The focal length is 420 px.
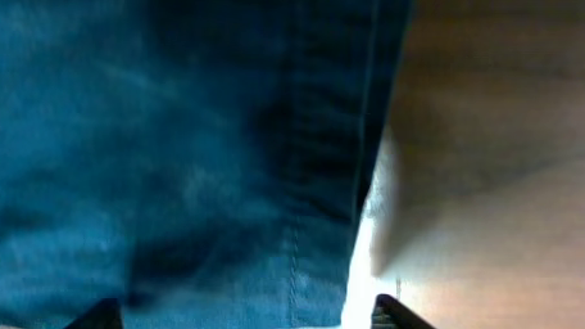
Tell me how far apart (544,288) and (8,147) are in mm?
125

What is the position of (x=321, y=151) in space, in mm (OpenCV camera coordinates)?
(5, -3, 83)

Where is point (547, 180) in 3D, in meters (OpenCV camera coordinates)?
(0.051, 0.003, 0.089)

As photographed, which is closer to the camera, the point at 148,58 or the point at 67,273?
the point at 148,58

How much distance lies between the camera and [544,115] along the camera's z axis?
83 mm

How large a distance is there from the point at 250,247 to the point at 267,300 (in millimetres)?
16

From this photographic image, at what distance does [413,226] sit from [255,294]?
0.04 meters

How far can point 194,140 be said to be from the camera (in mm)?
82

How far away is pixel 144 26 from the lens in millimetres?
72

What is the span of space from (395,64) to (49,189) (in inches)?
3.01

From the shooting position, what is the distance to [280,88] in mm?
78

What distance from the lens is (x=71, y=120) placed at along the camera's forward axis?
8.0cm

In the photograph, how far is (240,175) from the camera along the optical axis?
8.5cm

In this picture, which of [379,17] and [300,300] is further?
[300,300]

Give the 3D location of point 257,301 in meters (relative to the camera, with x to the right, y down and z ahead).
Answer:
(-0.009, 0.033, 0.099)

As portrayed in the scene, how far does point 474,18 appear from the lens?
0.07 meters

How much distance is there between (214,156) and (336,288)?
43 mm

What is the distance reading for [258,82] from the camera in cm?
7.7

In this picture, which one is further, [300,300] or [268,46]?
[300,300]

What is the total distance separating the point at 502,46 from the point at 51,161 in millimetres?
90

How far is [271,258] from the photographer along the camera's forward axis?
9.3cm
